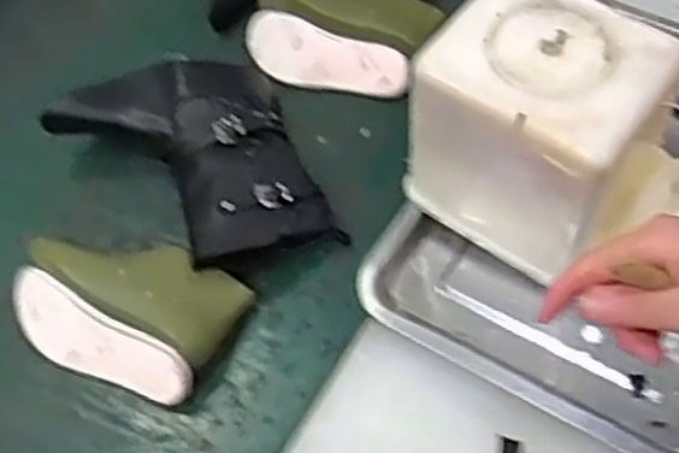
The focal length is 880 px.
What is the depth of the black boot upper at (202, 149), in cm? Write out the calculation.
Opposite edges: (40, 118), (349, 241)
Real size ≈ 29.3 cm
Apparent size = √((349 − 40)² + (241 − 118)²) = 333 px
Depth = focal length × real size ÷ apparent size = 880 × 29.3 ÷ 333 = 77.4 cm
